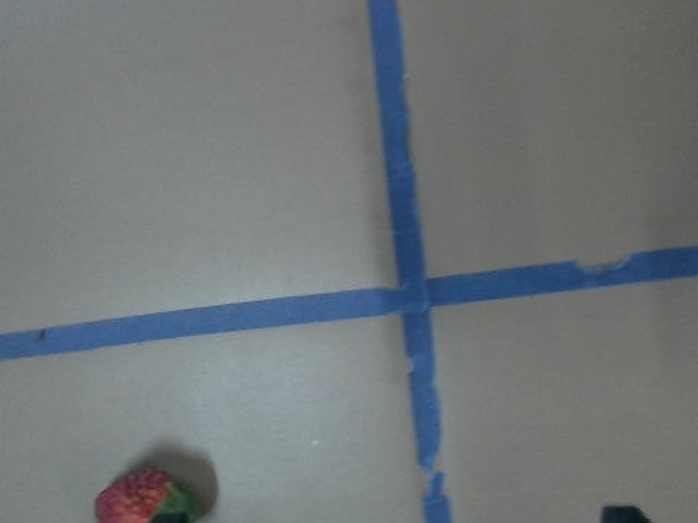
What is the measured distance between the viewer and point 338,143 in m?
0.224

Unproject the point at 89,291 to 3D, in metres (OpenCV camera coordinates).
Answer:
(-0.093, 0.011, 0.241)

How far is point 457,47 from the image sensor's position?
0.708ft

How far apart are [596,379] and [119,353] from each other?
16.7 centimetres

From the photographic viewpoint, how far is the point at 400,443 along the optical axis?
235 millimetres

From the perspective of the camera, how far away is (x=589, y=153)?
0.707ft

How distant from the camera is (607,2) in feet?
0.685

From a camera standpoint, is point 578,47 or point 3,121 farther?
point 3,121

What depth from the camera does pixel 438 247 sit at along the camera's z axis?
22.5 centimetres

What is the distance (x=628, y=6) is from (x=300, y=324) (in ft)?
0.475

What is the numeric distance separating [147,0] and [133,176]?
5.8cm

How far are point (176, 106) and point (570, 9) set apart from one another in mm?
130

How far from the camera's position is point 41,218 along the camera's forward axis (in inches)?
9.44

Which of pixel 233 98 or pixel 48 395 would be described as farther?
pixel 48 395

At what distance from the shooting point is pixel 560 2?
0.210 meters

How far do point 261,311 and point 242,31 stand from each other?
0.308 feet

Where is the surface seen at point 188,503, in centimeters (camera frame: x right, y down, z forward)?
(-6.0, 9.0, 24.7)

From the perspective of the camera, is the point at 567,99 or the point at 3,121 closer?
the point at 567,99

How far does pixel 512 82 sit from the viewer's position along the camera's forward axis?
0.706 feet

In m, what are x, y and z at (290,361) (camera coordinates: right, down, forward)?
(-0.021, 0.035, 0.236)

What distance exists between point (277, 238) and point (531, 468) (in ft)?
0.386
